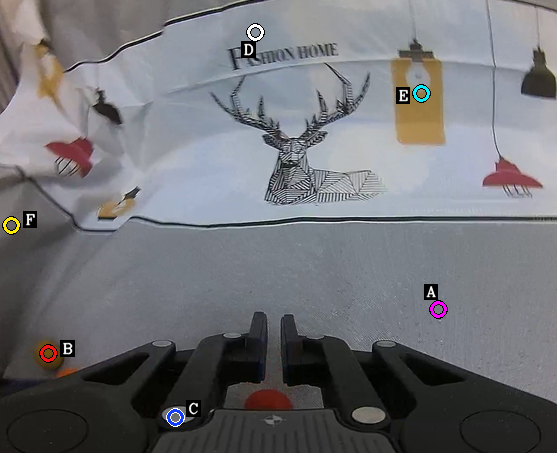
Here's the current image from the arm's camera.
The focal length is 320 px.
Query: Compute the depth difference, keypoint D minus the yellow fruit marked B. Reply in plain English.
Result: Subtracting the depth of the yellow fruit marked B from that of keypoint D gives 0.118 meters.
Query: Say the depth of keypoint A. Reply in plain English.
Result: Along the camera's viewing axis, keypoint A is 0.214 meters out.
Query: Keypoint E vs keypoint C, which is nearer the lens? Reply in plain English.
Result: Of keypoint E and keypoint C, nearest the camera position is keypoint C.
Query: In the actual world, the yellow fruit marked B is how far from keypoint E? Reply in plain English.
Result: The distance from the yellow fruit marked B to keypoint E is 0.478 meters.
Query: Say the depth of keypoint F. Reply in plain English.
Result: Looking through the camera, keypoint F is about 0.256 meters away.
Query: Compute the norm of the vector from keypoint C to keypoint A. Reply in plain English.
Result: Taking depth into account, keypoint C and keypoint A are 0.215 meters apart.
